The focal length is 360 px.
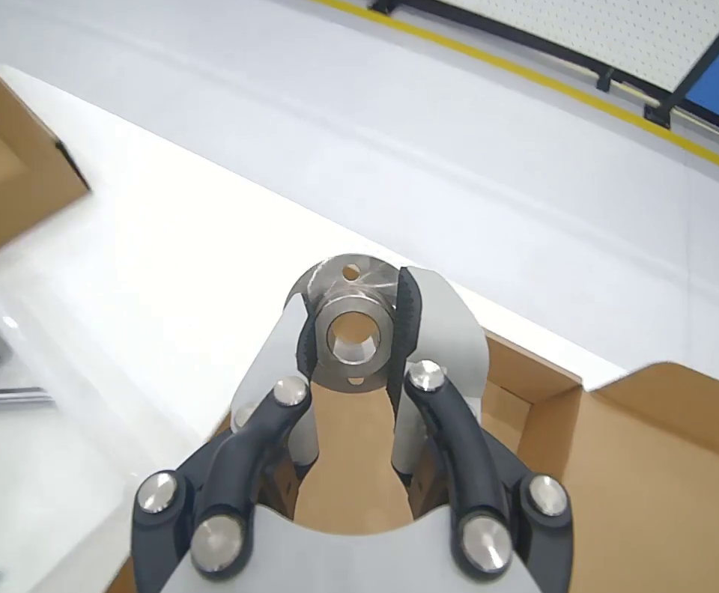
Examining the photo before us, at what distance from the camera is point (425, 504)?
81 millimetres

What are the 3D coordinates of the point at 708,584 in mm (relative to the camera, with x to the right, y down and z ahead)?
(204, 170, 188)

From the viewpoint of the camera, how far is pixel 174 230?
0.359m

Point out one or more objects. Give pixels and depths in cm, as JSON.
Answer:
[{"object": "round steel flange", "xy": [350, 281], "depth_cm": 12.7}]

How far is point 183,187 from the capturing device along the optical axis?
383 mm

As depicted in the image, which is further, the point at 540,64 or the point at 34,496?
the point at 540,64

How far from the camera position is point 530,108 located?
49.96 inches

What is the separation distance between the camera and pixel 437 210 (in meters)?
1.033

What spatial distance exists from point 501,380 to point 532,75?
155.1 centimetres

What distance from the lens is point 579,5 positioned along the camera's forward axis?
117.3cm

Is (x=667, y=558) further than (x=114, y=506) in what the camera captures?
No

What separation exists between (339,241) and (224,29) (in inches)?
59.01

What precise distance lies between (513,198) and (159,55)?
53.48 inches

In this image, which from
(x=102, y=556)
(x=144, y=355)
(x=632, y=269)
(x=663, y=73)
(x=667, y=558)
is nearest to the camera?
(x=667, y=558)

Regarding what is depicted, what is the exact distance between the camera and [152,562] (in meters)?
0.061

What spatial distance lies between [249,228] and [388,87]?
1.150 meters

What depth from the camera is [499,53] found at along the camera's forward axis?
4.608 ft

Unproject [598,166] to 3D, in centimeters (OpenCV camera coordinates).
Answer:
(82.6, -44.0, 116.6)
